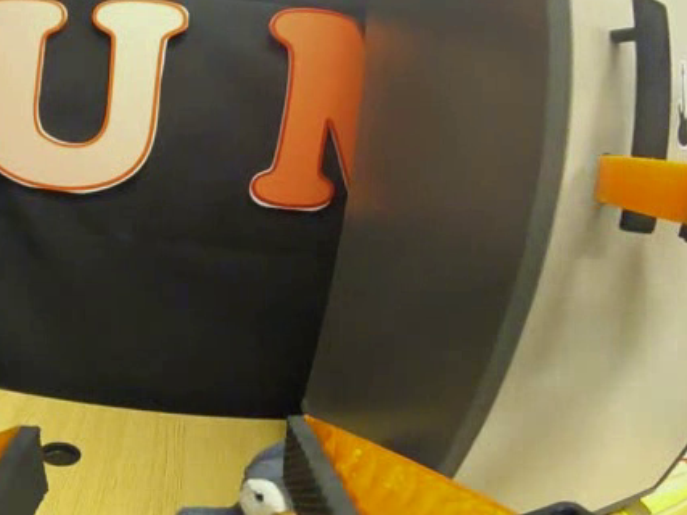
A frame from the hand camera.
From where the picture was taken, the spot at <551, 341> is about 0.31 m away.
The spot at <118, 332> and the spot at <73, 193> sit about 0.25 m from each other.
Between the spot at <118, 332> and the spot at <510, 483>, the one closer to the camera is the spot at <510, 483>.
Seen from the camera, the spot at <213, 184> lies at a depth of 0.68 m.
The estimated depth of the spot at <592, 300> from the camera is 0.31 m.
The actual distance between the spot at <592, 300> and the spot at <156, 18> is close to 0.65 m.
